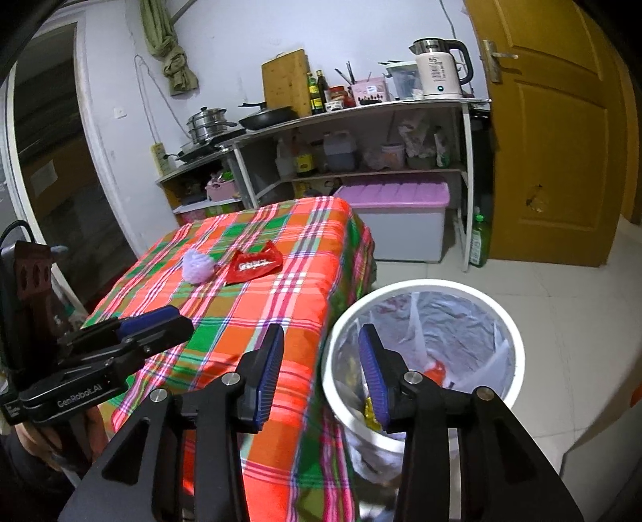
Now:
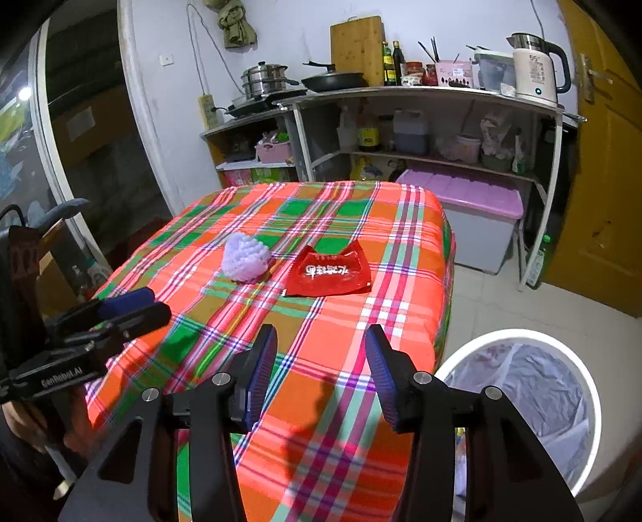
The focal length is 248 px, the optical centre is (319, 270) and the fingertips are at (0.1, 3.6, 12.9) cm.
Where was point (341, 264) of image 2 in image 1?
[262, 258]
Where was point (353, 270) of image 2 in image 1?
[271, 261]
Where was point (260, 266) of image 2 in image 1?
[208, 270]
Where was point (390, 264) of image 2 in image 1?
[297, 252]
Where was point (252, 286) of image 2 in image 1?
[204, 285]
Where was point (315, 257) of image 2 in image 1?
[243, 257]
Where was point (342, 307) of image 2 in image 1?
[261, 283]
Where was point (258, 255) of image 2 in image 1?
[206, 263]
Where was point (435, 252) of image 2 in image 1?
[333, 239]
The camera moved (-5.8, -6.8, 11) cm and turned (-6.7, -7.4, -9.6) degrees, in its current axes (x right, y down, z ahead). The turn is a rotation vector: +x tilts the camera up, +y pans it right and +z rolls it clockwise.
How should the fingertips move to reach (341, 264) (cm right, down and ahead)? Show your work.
In image 1: (262, 258)
Lens distortion: small
With the camera's turn undone = (262, 258) rotated by (6.7, 7.4, 9.6) degrees = (299, 223)
Parallax in x = 299 - 341 = -42 px
Pixels from centre = 299 - 319 = -20 px
Depth = (focal length * move right - pixels from centre * move ahead) / parallax = (248 * (-5.8) - (-20) * 11) / (-42) = (-1438.4 - (-220)) / (-42) = -1218.4 / (-42) = 29.0 cm
Right of the camera = (x - centre x) * depth / focal length = (341 - 319) * 29.0 / 248 = 2.6 cm
Down from the camera = (y - centre y) * depth / focal length = (264 - 270) * 29.0 / 248 = -0.7 cm
Offset = (right, down, depth) - fingertips = (2.6, -0.7, 29.0) - (0.1, 3.6, 12.9) = (2.5, -4.3, 16.1) cm
Between the fingers? no
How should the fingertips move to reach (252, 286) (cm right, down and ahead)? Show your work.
In image 1: (204, 285)
Lens distortion: small
With the camera's turn undone = (204, 285) rotated by (6.7, 7.4, 9.6) degrees = (242, 240)
Parallax in y = 240 - 286 = -46 px
Pixels from centre = 240 - 270 = -30 px
Depth = (focal length * move down - pixels from centre * move ahead) / parallax = (248 * (-6.8) - (-30) * 11) / (-46) = (-1686.4 - (-330)) / (-46) = -1356.4 / (-46) = 29.5 cm
Right of the camera: about -8.3 cm
Down from the camera: about 2.0 cm
Offset = (right, down, depth) - fingertips = (-8.3, 2.0, 29.5) - (0.1, 3.6, 12.9) = (-8.4, -1.6, 16.6) cm
Between the fingers? no
